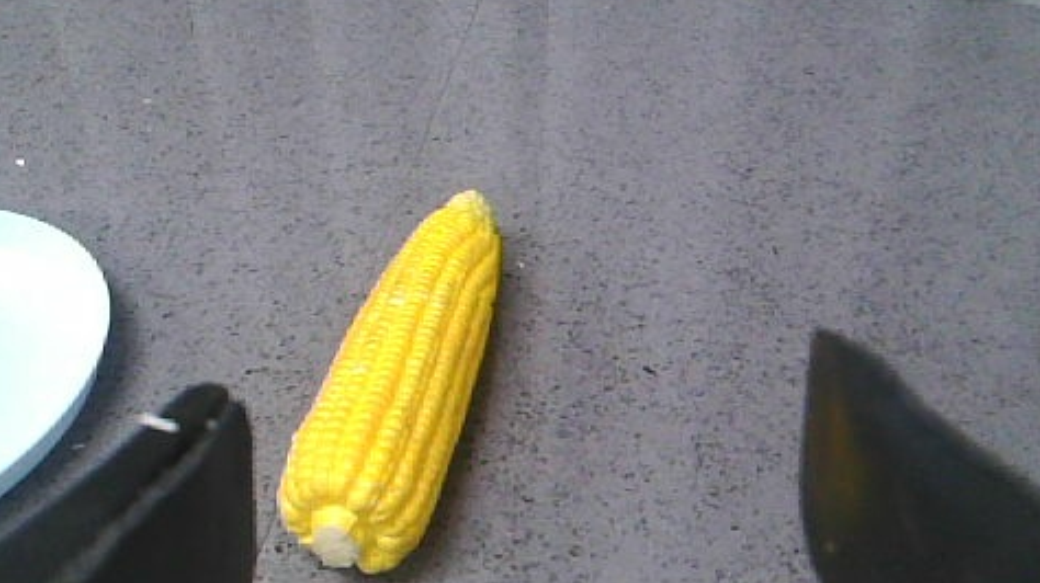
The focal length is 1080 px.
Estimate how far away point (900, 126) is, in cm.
57.3
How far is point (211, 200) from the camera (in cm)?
51.3
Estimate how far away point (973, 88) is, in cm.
60.4
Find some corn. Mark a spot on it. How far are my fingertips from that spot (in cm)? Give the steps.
Where the fingertips would meet: at (540, 454), depth ≈ 11.7 cm
Corn: at (371, 448), depth ≈ 33.3 cm
Ahead = object depth − fingertip depth = 33.3 − 11.7 = 21.6 cm
Right of the fingertips ≈ -4.6 cm
Down from the fingertips ≈ 5.7 cm
Total distance = √(ahead² + right² + down²) = √(21.6² + (-4.6)² + 5.7²) = 22.8 cm
